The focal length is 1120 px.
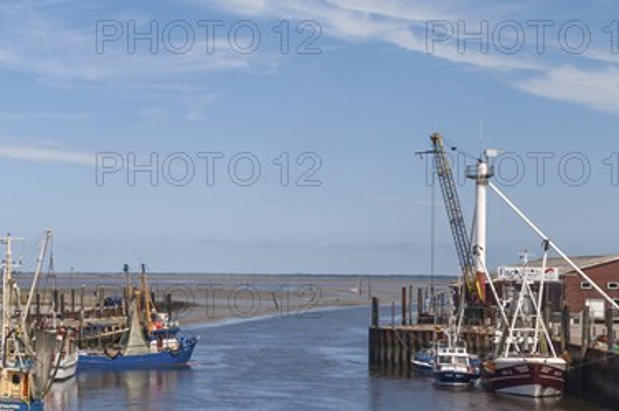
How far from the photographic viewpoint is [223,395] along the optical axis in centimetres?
7771

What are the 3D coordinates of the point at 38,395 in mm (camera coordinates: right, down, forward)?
(-15911, 11162, 65378)

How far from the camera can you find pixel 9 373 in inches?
2403

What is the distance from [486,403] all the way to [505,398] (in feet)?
10.8

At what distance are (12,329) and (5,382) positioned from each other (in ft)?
22.5

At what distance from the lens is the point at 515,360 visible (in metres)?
77.9

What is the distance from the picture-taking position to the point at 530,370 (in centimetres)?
7632

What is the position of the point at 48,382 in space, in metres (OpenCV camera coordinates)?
(-16.81, 11.39, 71.72)

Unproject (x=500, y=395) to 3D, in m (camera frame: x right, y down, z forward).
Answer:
(13.50, 13.40, 79.99)

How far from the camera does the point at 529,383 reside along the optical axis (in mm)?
76556

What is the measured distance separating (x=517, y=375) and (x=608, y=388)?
6.56m

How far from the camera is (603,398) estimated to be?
7412 centimetres

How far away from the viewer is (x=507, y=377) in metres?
78.8

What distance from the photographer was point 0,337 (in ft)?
229

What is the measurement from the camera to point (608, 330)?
251 feet
